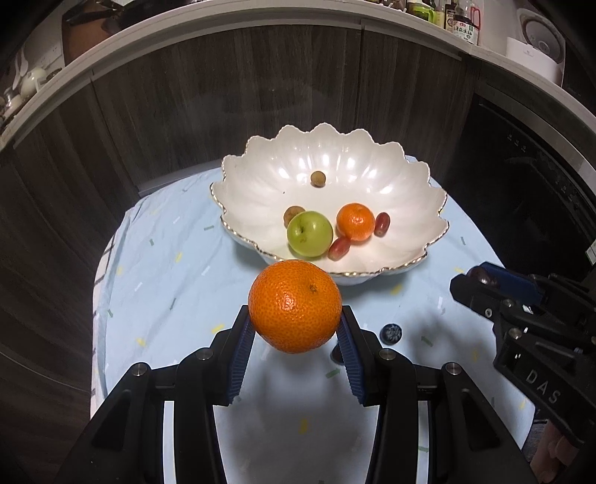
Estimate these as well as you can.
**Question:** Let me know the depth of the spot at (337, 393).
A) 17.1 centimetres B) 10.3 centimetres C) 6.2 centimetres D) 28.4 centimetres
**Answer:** A) 17.1 centimetres

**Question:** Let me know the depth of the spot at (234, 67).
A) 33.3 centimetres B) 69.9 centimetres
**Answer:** A) 33.3 centimetres

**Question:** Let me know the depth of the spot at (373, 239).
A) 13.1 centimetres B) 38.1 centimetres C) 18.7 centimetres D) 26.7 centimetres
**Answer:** D) 26.7 centimetres

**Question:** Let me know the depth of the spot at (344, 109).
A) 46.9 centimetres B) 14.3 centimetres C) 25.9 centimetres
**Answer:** A) 46.9 centimetres

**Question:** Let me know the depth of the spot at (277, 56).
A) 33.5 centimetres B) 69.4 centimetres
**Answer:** A) 33.5 centimetres

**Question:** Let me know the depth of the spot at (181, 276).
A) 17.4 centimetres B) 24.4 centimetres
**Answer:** B) 24.4 centimetres

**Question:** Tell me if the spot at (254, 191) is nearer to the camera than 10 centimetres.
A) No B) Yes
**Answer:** A) No

